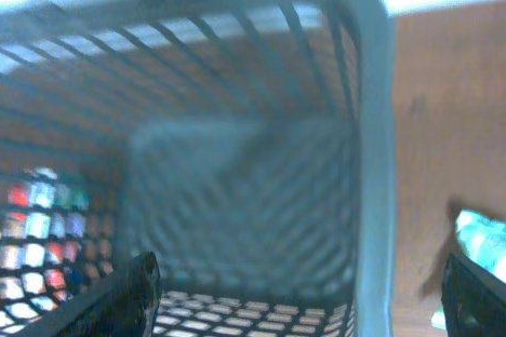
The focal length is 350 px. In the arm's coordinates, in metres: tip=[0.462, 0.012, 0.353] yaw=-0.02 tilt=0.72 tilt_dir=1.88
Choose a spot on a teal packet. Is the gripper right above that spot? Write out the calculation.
Teal packet: pixel (497, 246)
Going straight down, the gripper lands at: (349, 251)
Offset right in the picture ≈ 0.117 m
Offset up in the picture ≈ -0.007 m
Picture right, in the arm's axes = (cos(yaw), sin(yaw)) = (cos(-0.02), sin(-0.02)) = (1.000, -0.020)
Picture up, in the arm's axes = (-sin(yaw), cos(yaw)) = (0.020, 1.000)
Move = offset right × picture right + offset up × picture up = 0.117 × (1.000, -0.020) + (-0.007) × (0.020, 1.000) = (0.117, -0.009) m
New position = tip + move = (0.462, 0.012) + (0.117, -0.009) = (0.579, 0.003) m
Distance to move = √(0.117² + (-0.009)²) = 0.117 m
Lined up (within 0.02 m)? 0.117 ≥ 0.02, so no
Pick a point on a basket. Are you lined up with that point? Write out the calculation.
Basket: pixel (192, 94)
Going straight down, the gripper lands at: (349, 251)
Offset right in the picture ≈ -0.210 m
Offset up in the picture ≈ 0.167 m
Picture right, in the arm's axes = (cos(yaw), sin(yaw)) = (cos(-0.02), sin(-0.02)) = (1.000, -0.020)
Picture up, in the arm's axes = (-sin(yaw), cos(yaw)) = (0.020, 1.000)
Move = offset right × picture right + offset up × picture up = -0.210 × (1.000, -0.020) + 0.167 × (0.020, 1.000) = (-0.207, 0.171) m
New position = tip + move = (0.462, 0.012) + (-0.207, 0.171) = (0.255, 0.183) m
Distance to move = √((-0.207)² + 0.171²) = 0.268 m
Lined up (within 0.02 m)? 0.268 ≥ 0.02, so no
